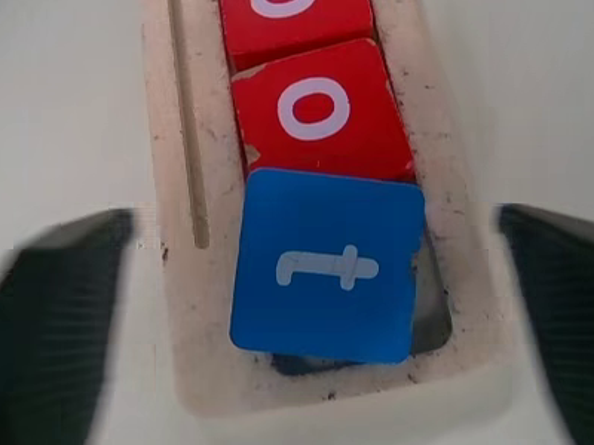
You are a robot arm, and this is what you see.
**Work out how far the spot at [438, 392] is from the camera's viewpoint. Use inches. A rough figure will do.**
approx. 4 inches

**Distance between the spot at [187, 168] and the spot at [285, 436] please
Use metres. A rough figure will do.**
approx. 0.06 metres

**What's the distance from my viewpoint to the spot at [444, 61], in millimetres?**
approx. 123 millimetres

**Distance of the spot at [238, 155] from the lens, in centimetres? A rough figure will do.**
approx. 12 centimetres

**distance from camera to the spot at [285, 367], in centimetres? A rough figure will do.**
approx. 11 centimetres

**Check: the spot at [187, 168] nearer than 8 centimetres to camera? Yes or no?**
no

